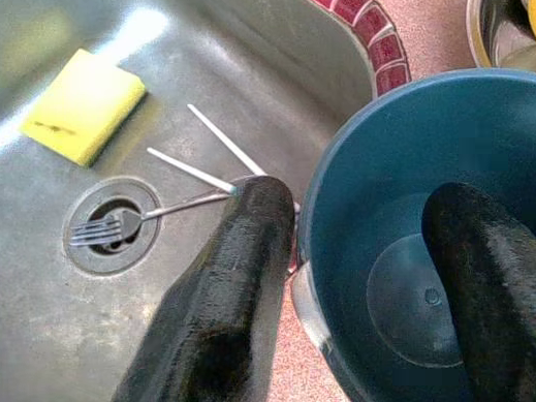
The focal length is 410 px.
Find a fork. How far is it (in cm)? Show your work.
Pixel: (109, 225)
Edges: (69, 242), (220, 192)
Apparent size = sqrt((220 - 69)^2 + (242 - 192)^2) = 159 px
Physical size: about 13.9 cm
Depth = focal length * physical size / apparent size = 410 * 13.9 / 159 = 35.8 cm
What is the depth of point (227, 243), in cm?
7.1
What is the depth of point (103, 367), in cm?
32.0
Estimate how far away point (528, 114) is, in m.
0.10
